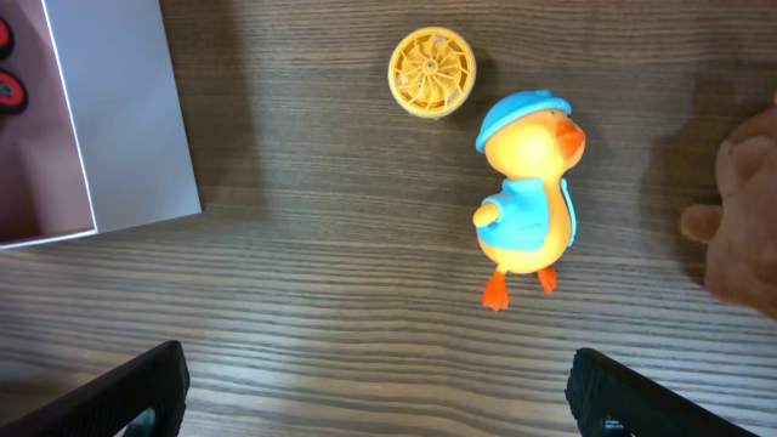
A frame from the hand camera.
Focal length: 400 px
The side of the image the duck must move toward to reach the brown plush is the right.
For the duck versus the brown plush in the camera frame, the vertical direction is up.
